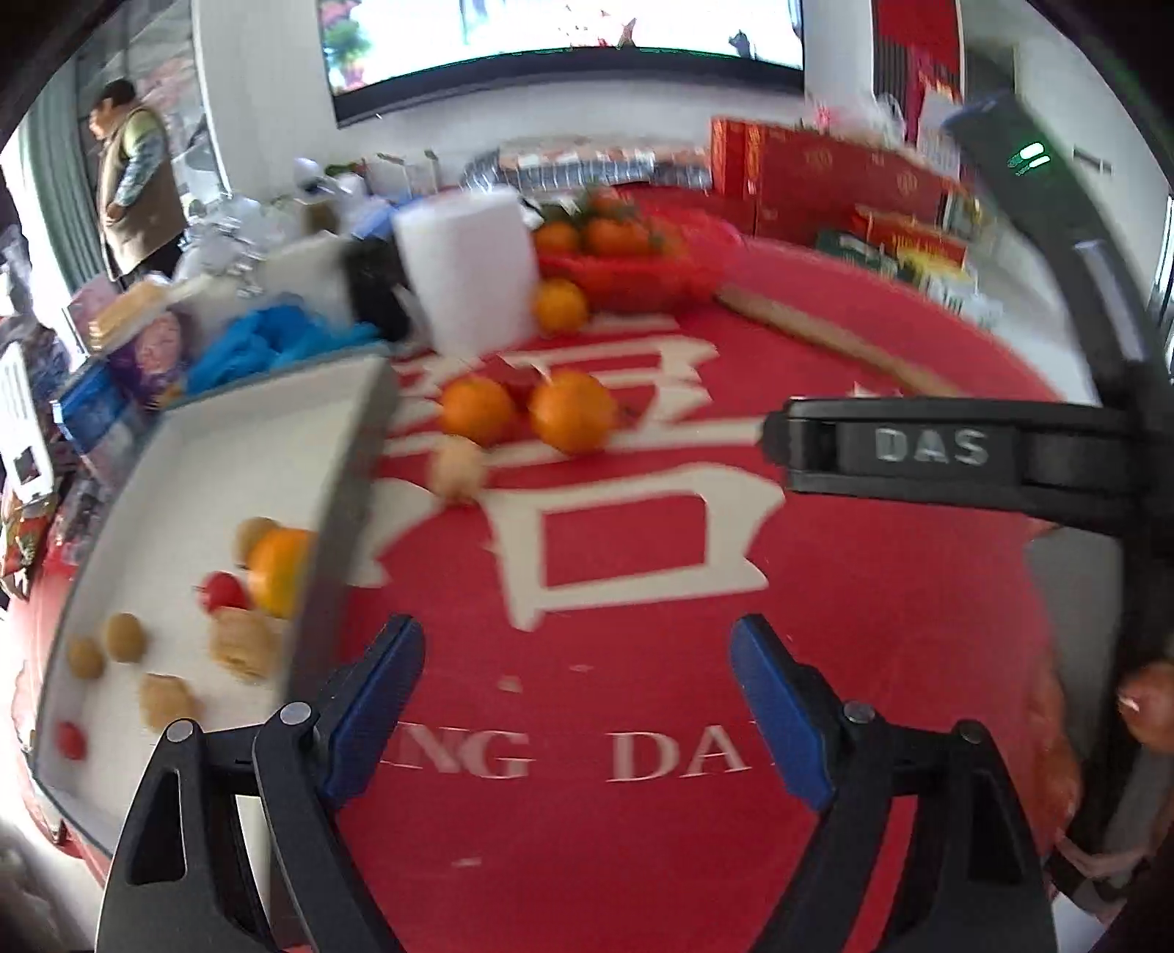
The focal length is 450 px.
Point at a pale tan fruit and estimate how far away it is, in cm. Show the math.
Pixel: (459, 469)
Edges: (455, 503), (460, 437)
Apparent size = sqrt((460 - 455)**2 + (503 - 437)**2) = 66 px
Actual size ~ 2.8 cm
Distance from the camera = focal length * actual size / apparent size = 450 * 2.8 / 66 = 19.1 cm
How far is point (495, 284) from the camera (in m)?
0.249
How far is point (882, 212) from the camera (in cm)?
102.2
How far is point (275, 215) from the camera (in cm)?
22.0
